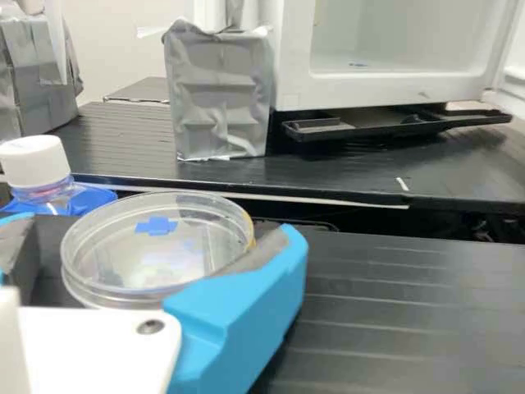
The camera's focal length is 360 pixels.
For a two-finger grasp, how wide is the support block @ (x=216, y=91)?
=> 9 cm
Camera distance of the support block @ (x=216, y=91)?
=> 32 cm
